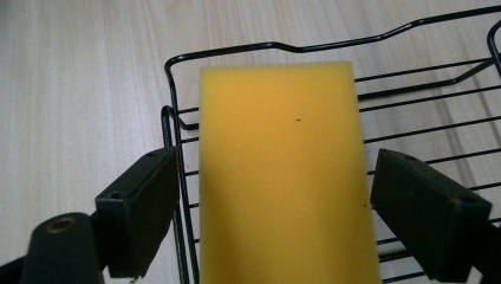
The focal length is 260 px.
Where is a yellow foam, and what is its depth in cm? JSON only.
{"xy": [287, 233], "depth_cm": 10.0}
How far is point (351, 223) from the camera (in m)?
0.101
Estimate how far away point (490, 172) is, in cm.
17.2
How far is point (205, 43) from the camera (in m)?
0.195
